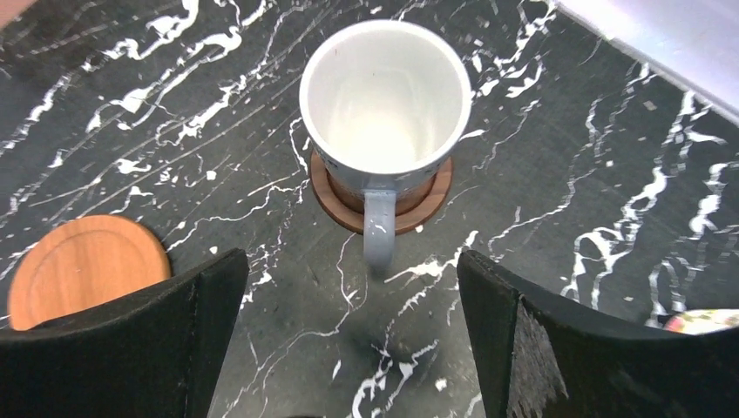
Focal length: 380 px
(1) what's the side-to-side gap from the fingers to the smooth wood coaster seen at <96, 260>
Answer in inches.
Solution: Around 6.1in left.
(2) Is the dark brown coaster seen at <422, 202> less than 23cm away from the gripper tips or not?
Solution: yep
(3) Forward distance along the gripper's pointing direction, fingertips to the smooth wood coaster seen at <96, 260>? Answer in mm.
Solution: 40mm from the fingertips.
